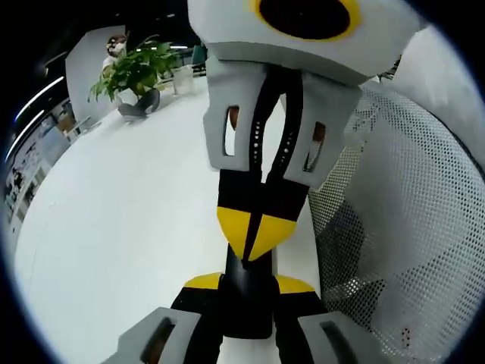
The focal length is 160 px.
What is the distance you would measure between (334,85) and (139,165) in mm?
300

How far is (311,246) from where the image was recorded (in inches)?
5.94

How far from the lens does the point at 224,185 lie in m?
0.10

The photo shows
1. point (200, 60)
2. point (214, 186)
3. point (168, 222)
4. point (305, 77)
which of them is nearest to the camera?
point (305, 77)

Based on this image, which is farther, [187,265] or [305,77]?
[187,265]

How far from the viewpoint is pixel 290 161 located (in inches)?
3.49

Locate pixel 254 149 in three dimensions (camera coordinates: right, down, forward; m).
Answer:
(0.002, -0.026, 0.091)

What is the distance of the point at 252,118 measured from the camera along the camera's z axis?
0.08 metres

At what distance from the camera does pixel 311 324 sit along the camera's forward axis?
0.164 ft

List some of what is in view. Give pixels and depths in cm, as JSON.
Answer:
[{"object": "white table", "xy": [129, 221], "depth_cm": 16.4}, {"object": "slim black remote", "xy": [247, 312], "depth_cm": 9.4}]

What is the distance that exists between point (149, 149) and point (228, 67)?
0.28 meters

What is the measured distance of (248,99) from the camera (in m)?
0.08

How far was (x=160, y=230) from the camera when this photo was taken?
16.0 centimetres

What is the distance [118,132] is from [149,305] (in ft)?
1.64

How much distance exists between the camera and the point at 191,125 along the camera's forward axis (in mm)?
323

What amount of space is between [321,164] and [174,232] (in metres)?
0.15

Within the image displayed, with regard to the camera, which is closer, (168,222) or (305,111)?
(305,111)

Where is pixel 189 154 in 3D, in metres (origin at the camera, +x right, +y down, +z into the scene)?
(-0.102, -0.064, 0.248)
